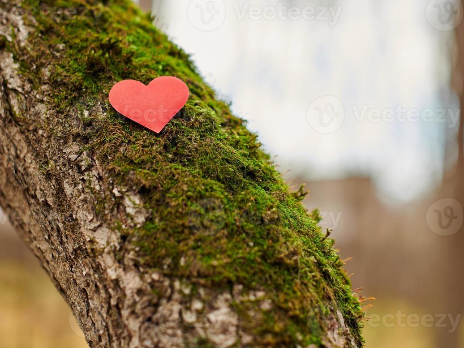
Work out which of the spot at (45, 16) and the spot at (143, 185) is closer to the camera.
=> spot at (143, 185)
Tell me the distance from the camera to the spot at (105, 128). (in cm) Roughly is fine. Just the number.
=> 27
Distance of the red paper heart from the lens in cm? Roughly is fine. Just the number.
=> 27
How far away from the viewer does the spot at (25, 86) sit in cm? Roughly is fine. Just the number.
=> 29
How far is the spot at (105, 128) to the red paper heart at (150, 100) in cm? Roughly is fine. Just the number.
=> 3
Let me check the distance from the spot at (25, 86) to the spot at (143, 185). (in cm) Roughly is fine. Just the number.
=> 10
